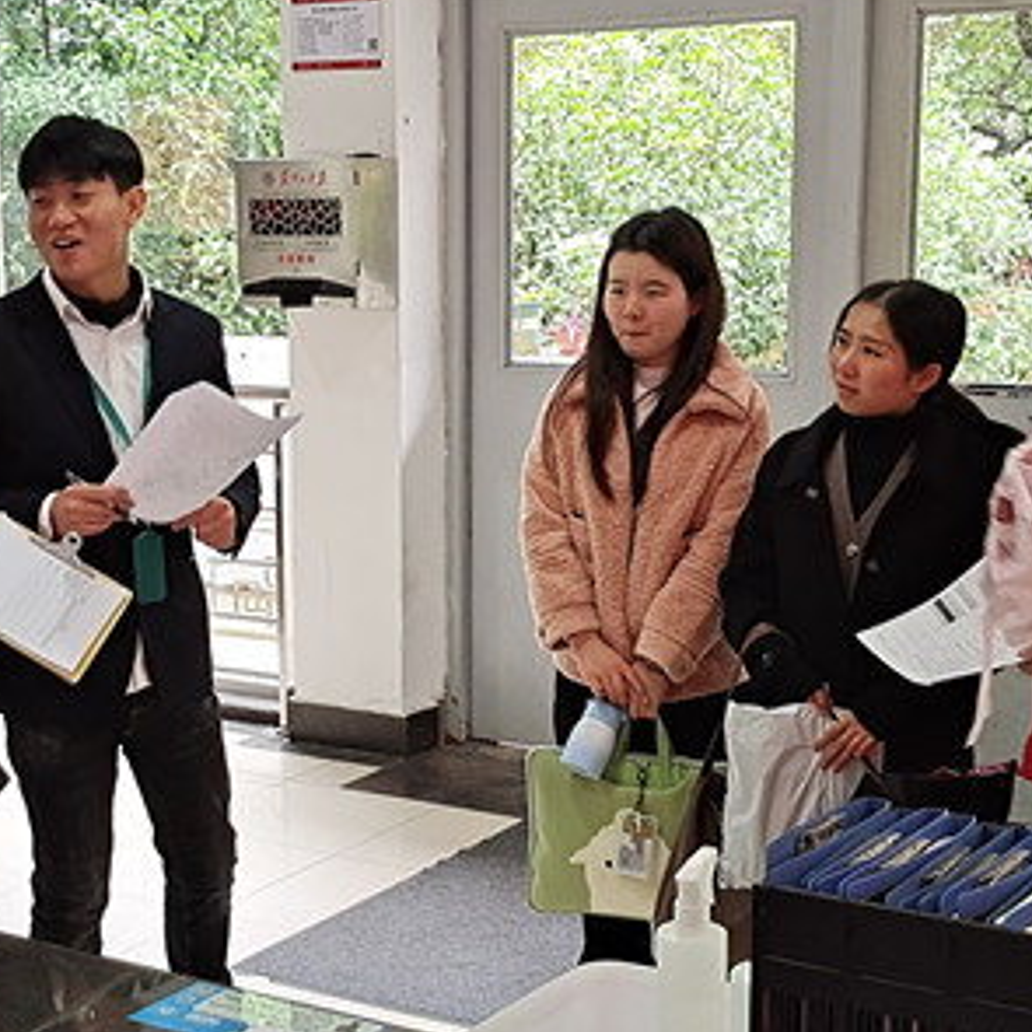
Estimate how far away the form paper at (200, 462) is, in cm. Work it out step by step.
Opposite edges: (131, 520), (252, 406)
Physical size ≈ 21.5 cm
Size in the image = sqrt((252 - 131)^2 + (520 - 406)^2) = 166 px
Focal length ≈ 2100 px
Distance from the camera = focal length * physical size / size in the image = 2100 * 21.5 / 166 = 272.0 cm
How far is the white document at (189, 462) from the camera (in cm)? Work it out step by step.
Opposite edges: (131, 519), (251, 405)
Physical size ≈ 21.4 cm
Size in the image = sqrt((251 - 131)^2 + (519 - 405)^2) = 166 px
Distance from the camera = focal length * physical size / size in the image = 2100 * 21.4 / 166 = 270.7 cm
